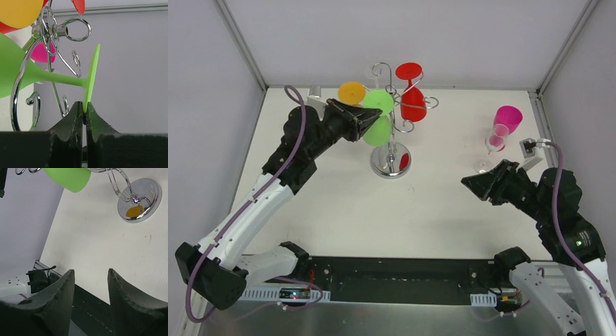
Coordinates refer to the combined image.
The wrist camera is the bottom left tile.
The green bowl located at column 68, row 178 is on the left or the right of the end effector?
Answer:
left
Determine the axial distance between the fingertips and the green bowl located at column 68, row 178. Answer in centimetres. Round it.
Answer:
26
